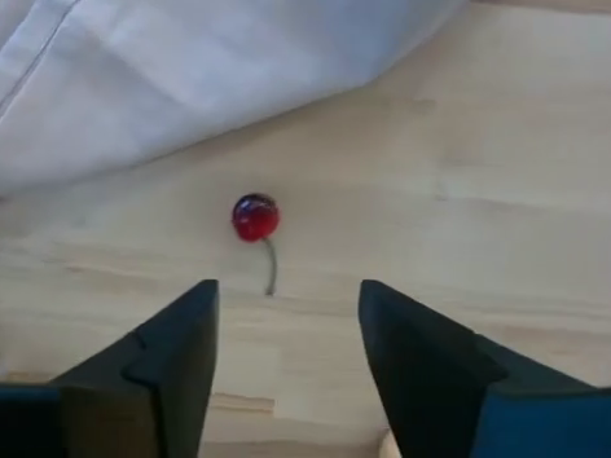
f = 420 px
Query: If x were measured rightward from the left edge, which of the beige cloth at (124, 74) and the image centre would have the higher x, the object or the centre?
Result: the centre
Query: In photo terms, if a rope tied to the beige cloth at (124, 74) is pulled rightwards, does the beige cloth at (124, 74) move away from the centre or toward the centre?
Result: toward the centre
